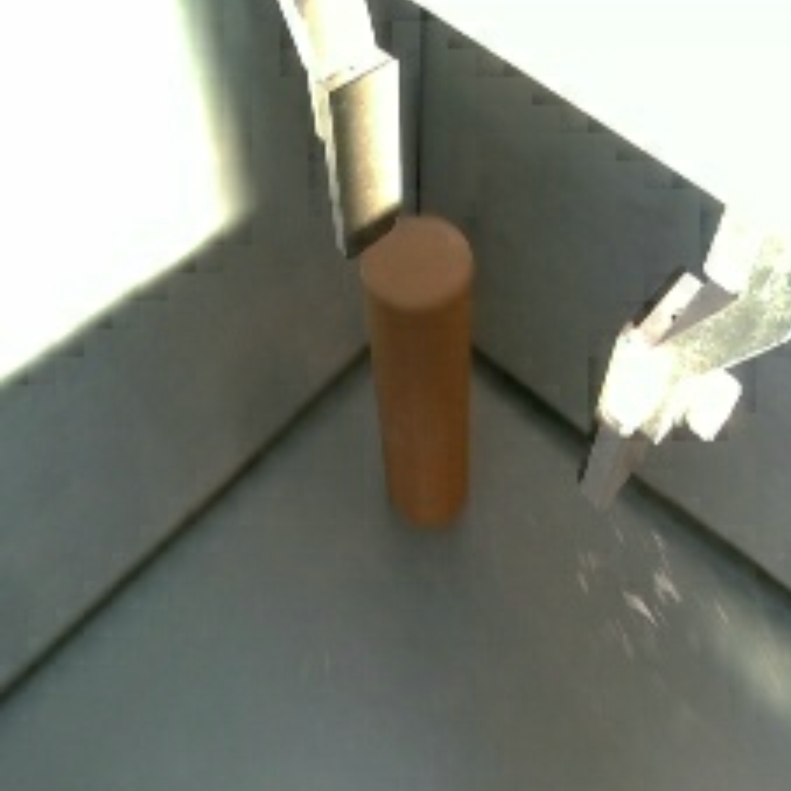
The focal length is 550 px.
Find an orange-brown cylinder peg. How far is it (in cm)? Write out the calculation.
Location: (418, 278)
Endpoints: (376, 371), (467, 371)
Size in the image = 467 - 376 = 91 px
Physical size ≈ 3.4 cm
Depth = focal length * physical size / size in the image = 550 * 3.4 / 91 = 20.5 cm
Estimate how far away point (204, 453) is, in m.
0.264
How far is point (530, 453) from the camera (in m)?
0.280
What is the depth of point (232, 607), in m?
0.242
